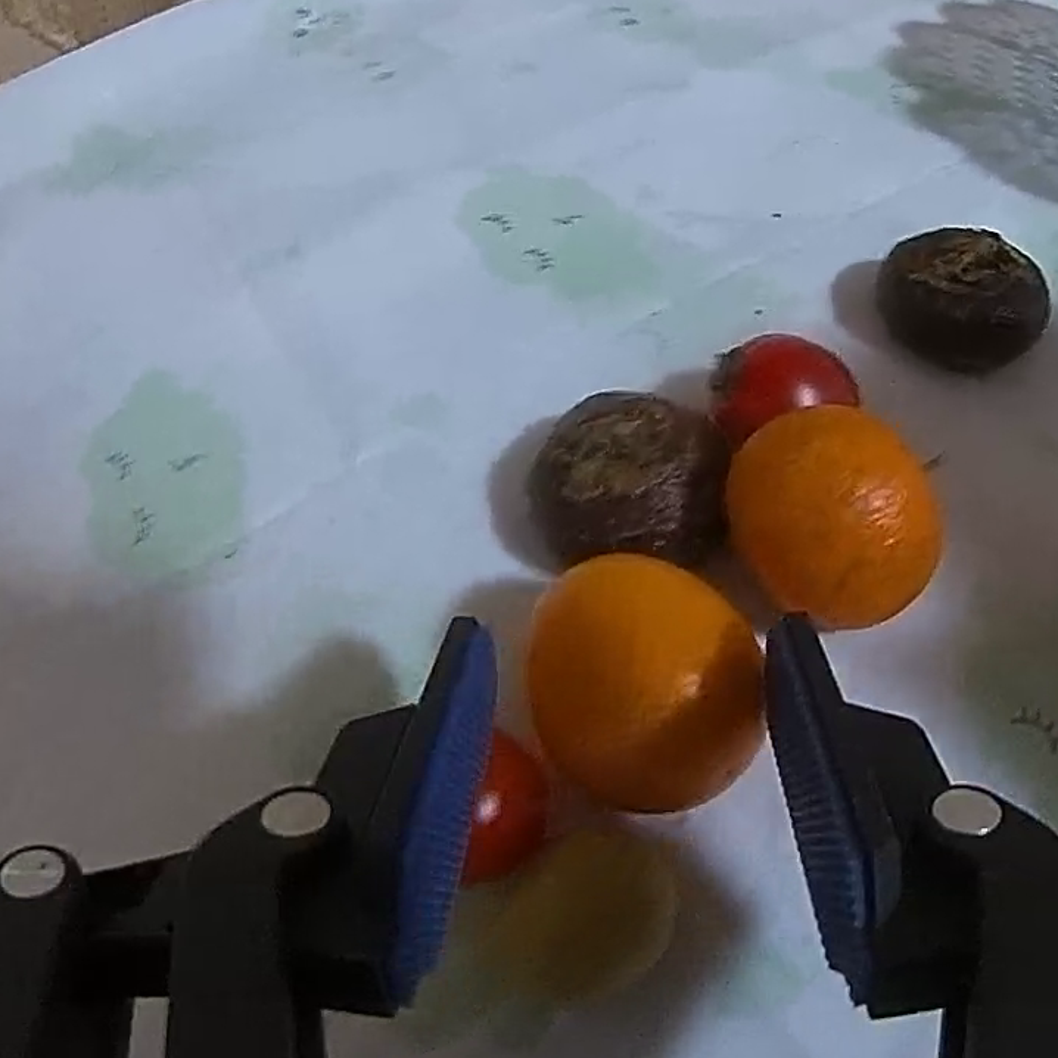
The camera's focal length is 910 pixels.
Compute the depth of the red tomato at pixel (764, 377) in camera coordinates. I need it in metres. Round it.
approx. 0.17 metres
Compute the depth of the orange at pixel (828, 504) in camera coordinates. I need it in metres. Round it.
approx. 0.14 metres
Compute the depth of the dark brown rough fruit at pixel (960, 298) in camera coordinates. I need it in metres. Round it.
approx. 0.19 metres
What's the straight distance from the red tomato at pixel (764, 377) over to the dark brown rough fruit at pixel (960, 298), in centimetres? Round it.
approx. 6 centimetres
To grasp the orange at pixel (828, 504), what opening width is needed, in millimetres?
approx. 33 millimetres
